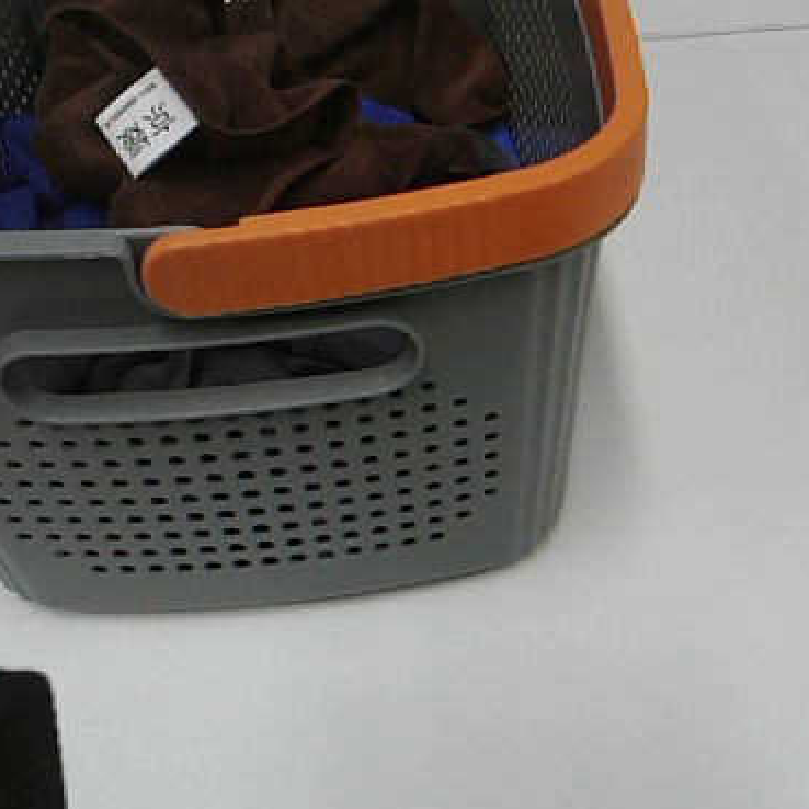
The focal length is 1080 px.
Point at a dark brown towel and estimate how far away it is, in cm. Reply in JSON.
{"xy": [286, 93], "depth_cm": 43.7}
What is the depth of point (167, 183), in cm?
40.8
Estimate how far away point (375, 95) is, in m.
0.560
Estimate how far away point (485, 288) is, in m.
0.304
